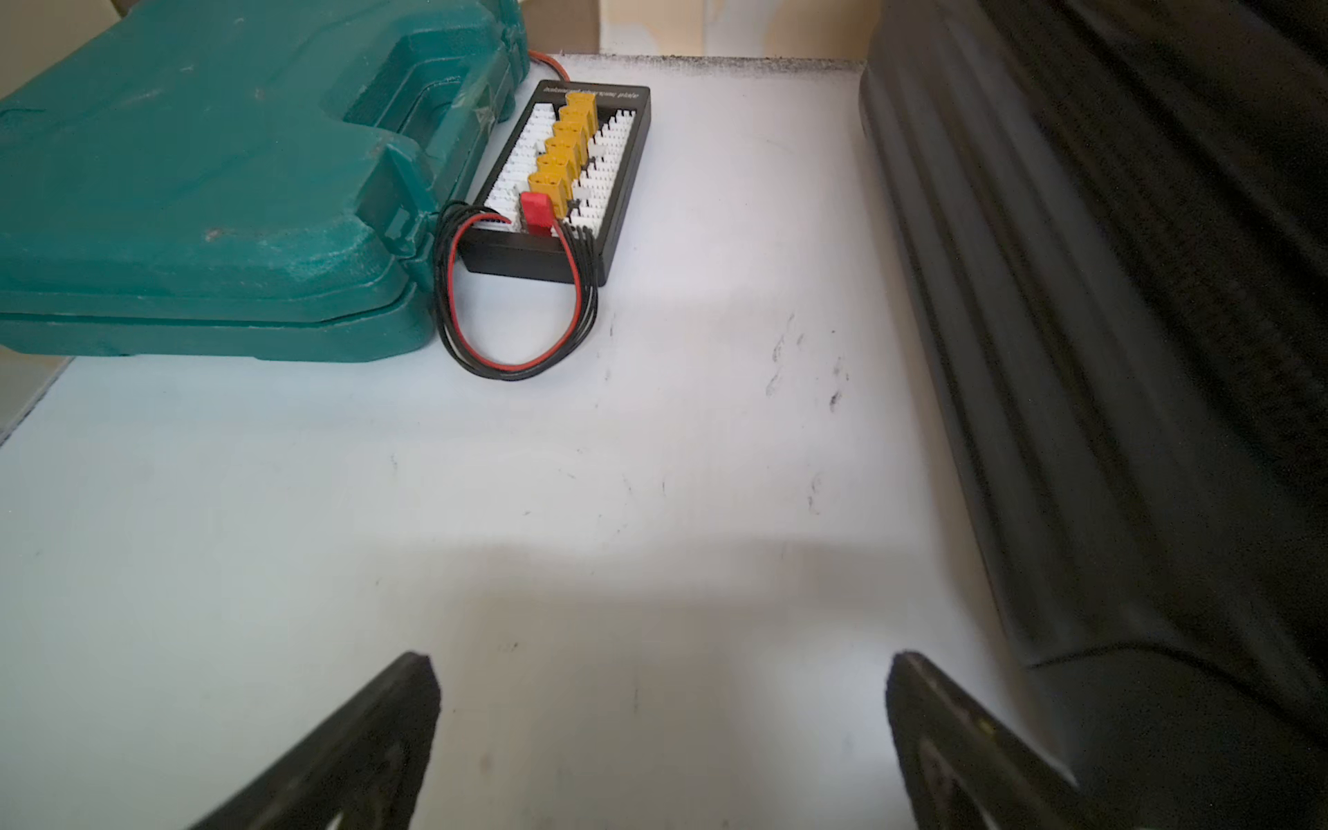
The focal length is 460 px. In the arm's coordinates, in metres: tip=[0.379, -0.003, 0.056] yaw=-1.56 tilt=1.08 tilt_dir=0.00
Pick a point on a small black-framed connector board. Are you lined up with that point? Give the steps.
Small black-framed connector board: at (500, 249)
Spot straight below the gripper: (658, 698)
Offset right in the picture ≈ -0.069 m
Offset up in the picture ≈ 0.156 m
Picture right, in the arm's axes = (cos(yaw), sin(yaw)) = (cos(-1.56), sin(-1.56)) = (0.011, -1.000)
Picture up, in the arm's axes = (-sin(yaw), cos(yaw)) = (1.000, 0.011)
Move = offset right × picture right + offset up × picture up = -0.069 × (0.011, -1.000) + 0.156 × (1.000, 0.011) = (0.155, 0.071) m
New position = tip + move = (0.379, -0.003) + (0.155, 0.071) = (0.534, 0.068) m
Length of the move = √(0.155² + 0.071²) = 0.170 m
Lined up (within 0.02 m)? 0.170 ≥ 0.02, so no
